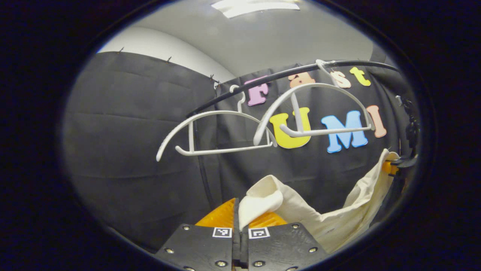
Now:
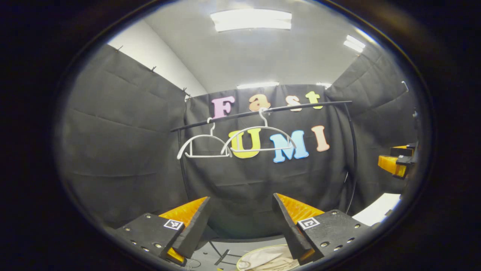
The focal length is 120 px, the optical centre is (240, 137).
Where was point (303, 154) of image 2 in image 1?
[362, 141]
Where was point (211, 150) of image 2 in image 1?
[249, 140]
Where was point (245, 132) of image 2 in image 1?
[290, 115]
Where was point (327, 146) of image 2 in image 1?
[384, 132]
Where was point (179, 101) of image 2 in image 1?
[207, 89]
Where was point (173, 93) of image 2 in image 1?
[197, 81]
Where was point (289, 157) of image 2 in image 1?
[346, 145]
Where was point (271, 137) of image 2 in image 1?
[323, 119]
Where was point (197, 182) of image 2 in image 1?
[233, 180]
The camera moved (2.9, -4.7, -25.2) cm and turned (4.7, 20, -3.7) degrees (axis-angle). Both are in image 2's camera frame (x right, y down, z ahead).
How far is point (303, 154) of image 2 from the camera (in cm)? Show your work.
Match in image 1: (362, 141)
Lens distortion: too large to triangulate
Estimated depth ≈ 99.1 cm
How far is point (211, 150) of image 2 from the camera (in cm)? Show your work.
Match in image 1: (249, 140)
Lens distortion: small
With the camera's turn undone = (249, 140) rotated by (-4.7, -20, 3.7) degrees = (206, 149)
Parallax in x = 206 − 211 = -5 px, too small to triangulate
Estimated depth ≈ 119.9 cm
